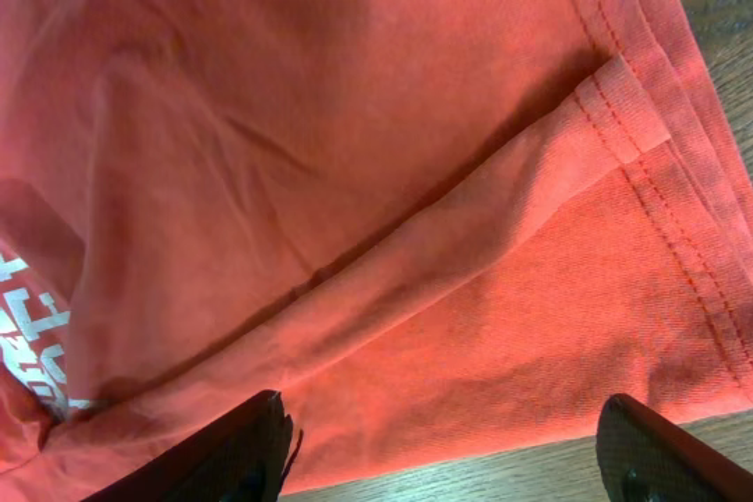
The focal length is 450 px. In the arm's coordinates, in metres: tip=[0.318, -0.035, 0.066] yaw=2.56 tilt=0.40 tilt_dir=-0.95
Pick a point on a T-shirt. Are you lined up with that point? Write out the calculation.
T-shirt: pixel (388, 208)
Going straight down, the gripper lands at: (519, 292)
Offset right in the picture: about -0.051 m
Offset up in the picture: about 0.026 m
Picture right, in the arm's axes = (cos(yaw), sin(yaw)) = (cos(2.56), sin(2.56)) = (-0.836, 0.549)
Picture up, in the arm's axes = (-sin(yaw), cos(yaw)) = (-0.549, -0.836)
Move = offset right * picture right + offset up * picture up = -0.051 * (-0.836, 0.549) + 0.026 * (-0.549, -0.836) = (0.028, -0.050) m
Goal = tip + move = (0.318, -0.035) + (0.028, -0.050) = (0.346, -0.085) m
Distance to move = sqrt(0.028^2 + (-0.050)^2) = 0.057 m
Lined up (within 0.02 m)? 0.057 >= 0.02, so no
